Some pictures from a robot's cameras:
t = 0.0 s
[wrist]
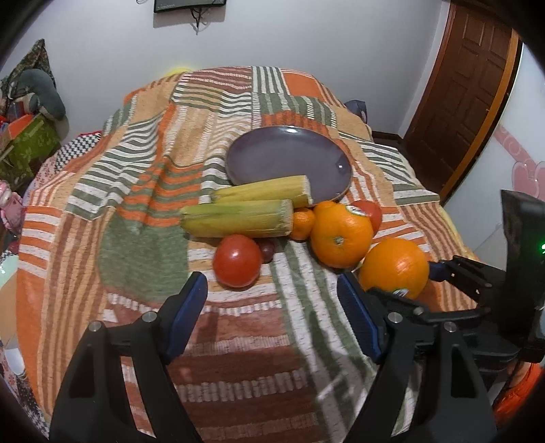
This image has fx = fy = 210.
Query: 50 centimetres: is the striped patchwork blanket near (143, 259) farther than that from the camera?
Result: no
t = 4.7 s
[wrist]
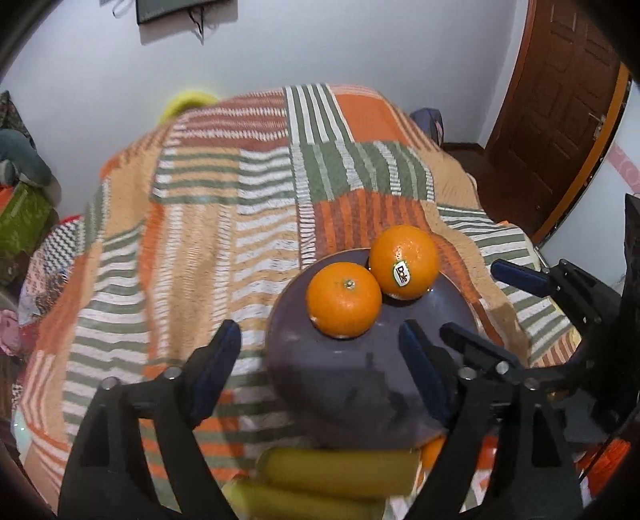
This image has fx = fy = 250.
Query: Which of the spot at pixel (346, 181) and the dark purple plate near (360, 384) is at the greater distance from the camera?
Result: the spot at pixel (346, 181)
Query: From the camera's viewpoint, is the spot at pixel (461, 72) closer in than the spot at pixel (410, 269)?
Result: no
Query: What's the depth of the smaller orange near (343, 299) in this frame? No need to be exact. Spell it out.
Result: nineteen centimetres
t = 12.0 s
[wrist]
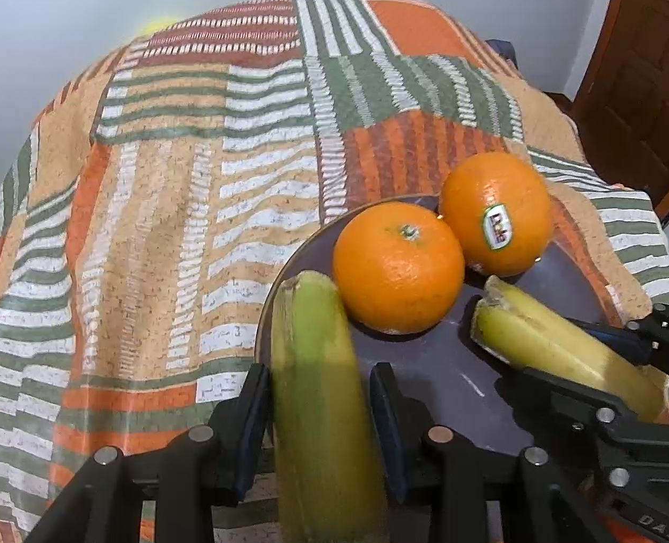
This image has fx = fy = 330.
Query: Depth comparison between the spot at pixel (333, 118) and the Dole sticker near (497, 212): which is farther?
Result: the spot at pixel (333, 118)
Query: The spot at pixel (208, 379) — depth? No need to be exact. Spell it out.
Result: fourteen centimetres
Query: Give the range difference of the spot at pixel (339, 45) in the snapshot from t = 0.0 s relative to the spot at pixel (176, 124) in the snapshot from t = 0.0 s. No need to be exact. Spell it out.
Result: sixty-nine centimetres
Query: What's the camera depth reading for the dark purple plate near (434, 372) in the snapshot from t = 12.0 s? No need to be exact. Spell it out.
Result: fifteen centimetres
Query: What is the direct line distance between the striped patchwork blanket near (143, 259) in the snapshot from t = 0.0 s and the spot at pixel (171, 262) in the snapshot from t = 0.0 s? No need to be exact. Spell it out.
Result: three centimetres
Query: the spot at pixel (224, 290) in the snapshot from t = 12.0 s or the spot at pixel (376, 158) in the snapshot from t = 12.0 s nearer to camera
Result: the spot at pixel (224, 290) in the snapshot from t = 12.0 s
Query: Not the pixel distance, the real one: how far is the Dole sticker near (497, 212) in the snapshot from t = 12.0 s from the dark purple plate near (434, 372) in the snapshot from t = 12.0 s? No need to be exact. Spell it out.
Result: eight centimetres
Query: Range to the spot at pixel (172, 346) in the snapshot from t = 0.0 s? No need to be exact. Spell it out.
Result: six centimetres
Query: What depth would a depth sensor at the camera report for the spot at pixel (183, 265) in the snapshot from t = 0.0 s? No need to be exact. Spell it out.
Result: twenty centimetres
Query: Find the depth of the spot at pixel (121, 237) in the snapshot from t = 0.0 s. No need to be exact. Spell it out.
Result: nineteen centimetres
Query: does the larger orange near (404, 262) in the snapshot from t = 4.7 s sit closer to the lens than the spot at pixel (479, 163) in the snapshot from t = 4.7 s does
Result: yes
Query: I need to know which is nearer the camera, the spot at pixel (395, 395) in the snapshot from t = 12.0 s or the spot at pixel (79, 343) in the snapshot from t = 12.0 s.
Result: the spot at pixel (395, 395) in the snapshot from t = 12.0 s
